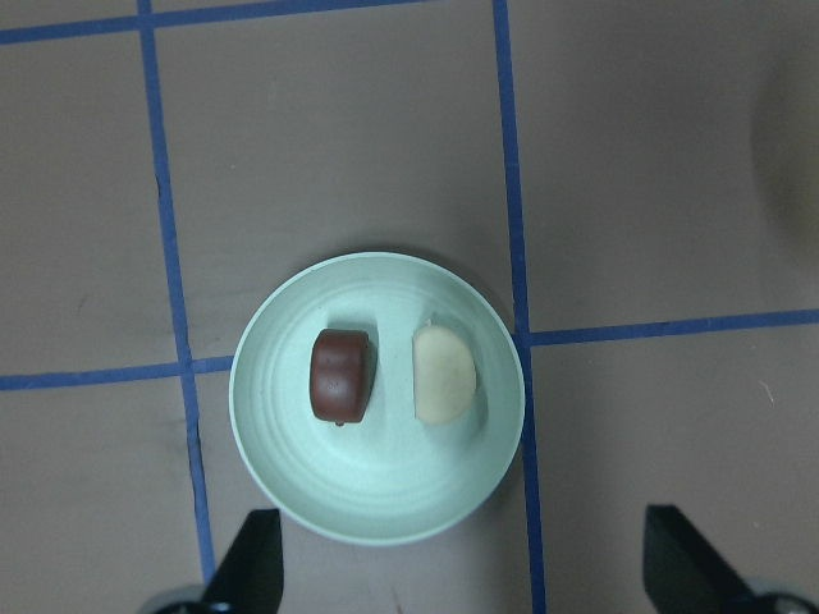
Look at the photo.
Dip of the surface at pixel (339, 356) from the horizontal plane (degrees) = 21
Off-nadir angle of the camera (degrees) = 6
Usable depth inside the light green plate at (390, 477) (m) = 0.024
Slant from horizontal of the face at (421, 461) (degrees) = 4
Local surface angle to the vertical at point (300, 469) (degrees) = 63
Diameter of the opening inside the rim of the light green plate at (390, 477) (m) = 0.194
